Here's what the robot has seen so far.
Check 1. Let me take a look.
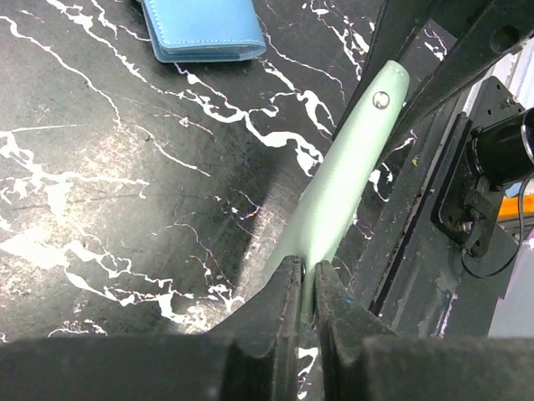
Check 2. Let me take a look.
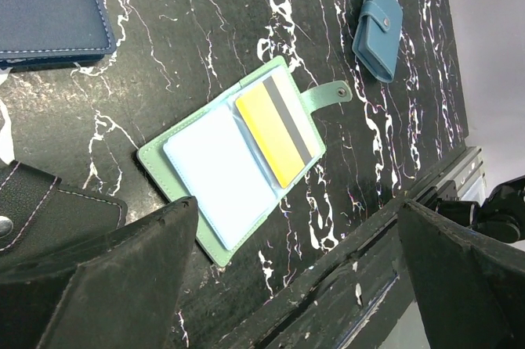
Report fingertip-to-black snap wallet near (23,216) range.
~124 mm
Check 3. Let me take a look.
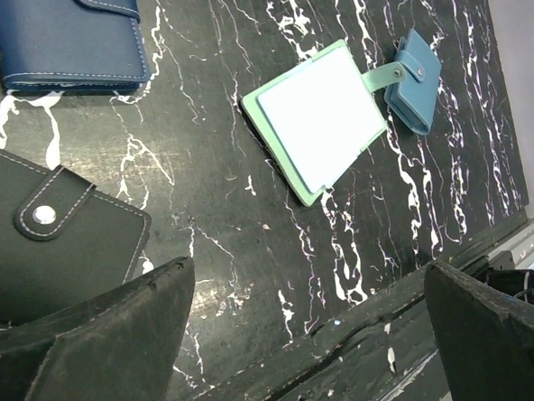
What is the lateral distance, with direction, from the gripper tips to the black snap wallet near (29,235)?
left by 138 mm
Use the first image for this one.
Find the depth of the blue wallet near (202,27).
~248 mm
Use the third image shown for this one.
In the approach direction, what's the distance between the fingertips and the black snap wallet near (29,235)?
~34 mm
